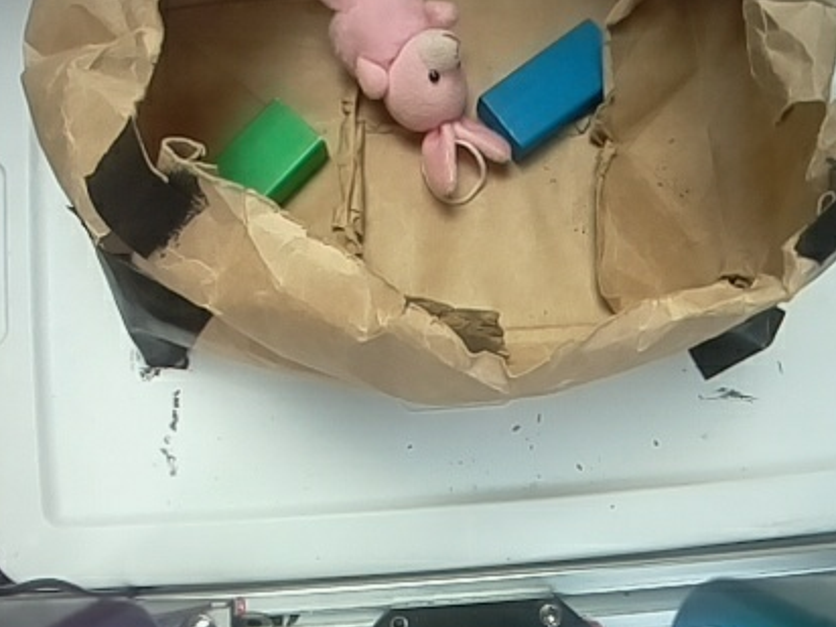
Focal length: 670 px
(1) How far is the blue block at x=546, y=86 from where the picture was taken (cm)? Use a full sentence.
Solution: From the viewpoint of this photo, the blue block at x=546, y=86 is 27.3 cm away.
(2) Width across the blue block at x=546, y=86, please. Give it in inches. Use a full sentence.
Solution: The real width of the blue block at x=546, y=86 is roughly 1.2 in.
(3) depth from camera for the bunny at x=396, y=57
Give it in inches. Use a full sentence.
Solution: From the viewpoint of this photo, the bunny at x=396, y=57 is 10.2 in away.
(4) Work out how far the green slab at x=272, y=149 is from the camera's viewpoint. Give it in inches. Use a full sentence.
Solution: The distance between the lens and the green slab at x=272, y=149 is 10.6 in.
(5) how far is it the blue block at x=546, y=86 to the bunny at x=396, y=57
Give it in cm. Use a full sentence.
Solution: Measured in 3D, the distance from the blue block at x=546, y=86 to the bunny at x=396, y=57 is 6.4 cm.
